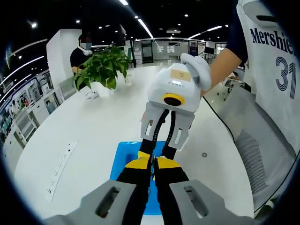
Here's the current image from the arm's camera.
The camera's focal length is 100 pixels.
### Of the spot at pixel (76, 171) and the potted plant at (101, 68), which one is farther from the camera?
The potted plant at (101, 68).

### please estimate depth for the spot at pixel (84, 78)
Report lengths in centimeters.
45.2cm.

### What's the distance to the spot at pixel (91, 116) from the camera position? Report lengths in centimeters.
44.1cm.

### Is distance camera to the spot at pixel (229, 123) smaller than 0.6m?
Yep.

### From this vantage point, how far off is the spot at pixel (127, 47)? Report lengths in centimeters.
144.9cm.

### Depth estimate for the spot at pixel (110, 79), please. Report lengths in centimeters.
51.5cm.

